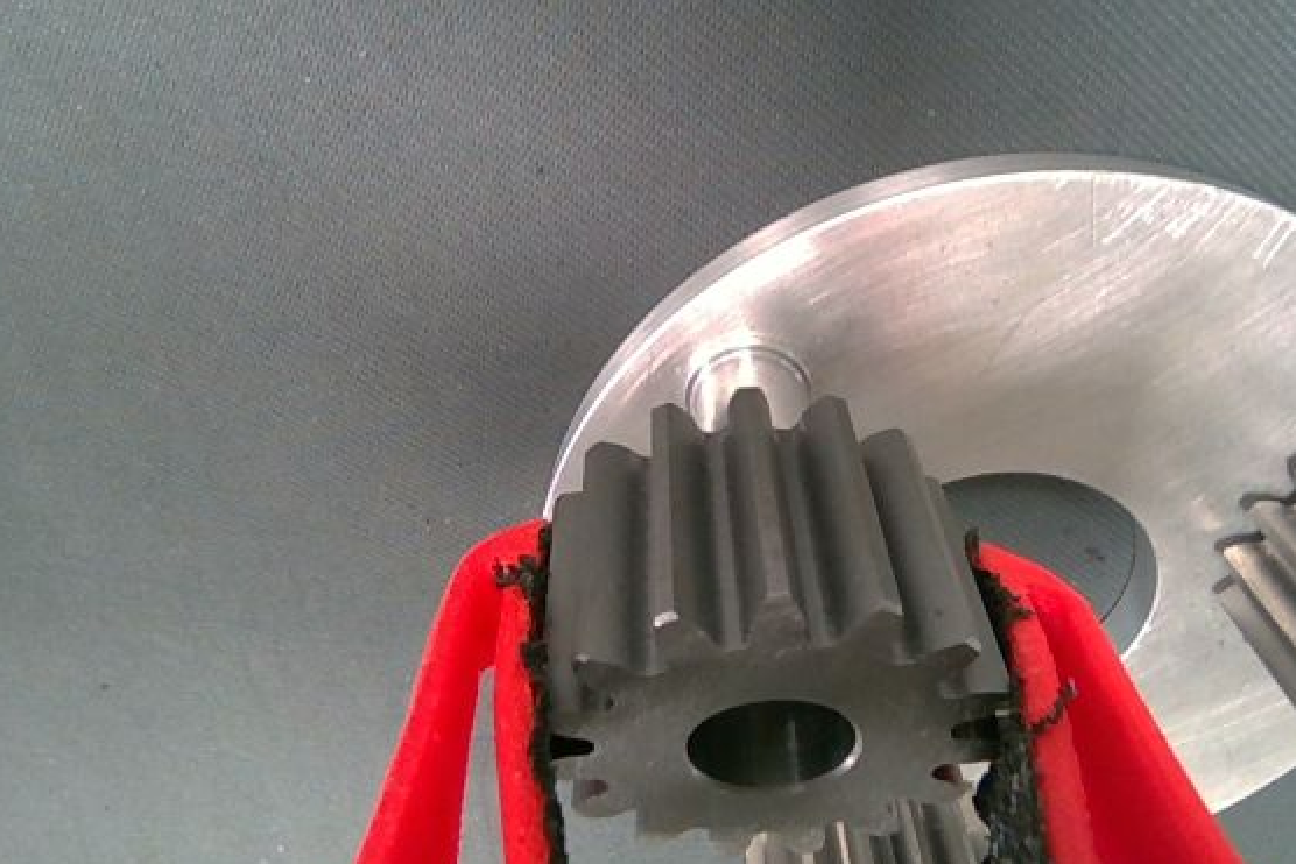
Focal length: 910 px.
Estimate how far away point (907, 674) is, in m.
0.075
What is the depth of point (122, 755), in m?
0.176
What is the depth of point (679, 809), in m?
0.086
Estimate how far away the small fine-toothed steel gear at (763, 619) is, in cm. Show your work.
Actual span ≈ 3.7 cm
Edges: (548, 619), (984, 619)
Span in the image = 984 - 548 = 436 px
Distance from the camera = focal length * actual span / span in the image = 910 * 3.7 / 436 = 7.7 cm
